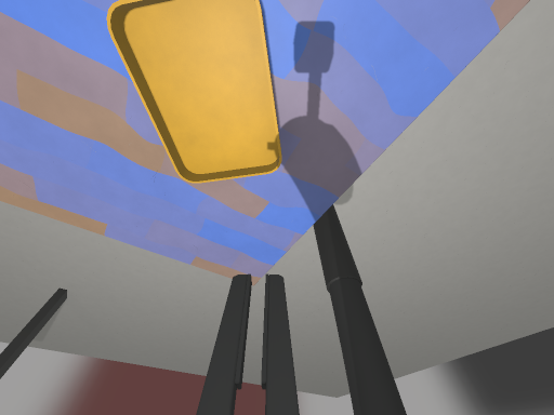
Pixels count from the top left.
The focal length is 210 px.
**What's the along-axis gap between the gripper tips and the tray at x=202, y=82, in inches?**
10.3 inches

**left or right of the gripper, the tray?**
left

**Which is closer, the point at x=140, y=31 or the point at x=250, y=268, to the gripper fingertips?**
the point at x=140, y=31

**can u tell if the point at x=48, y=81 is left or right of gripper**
left

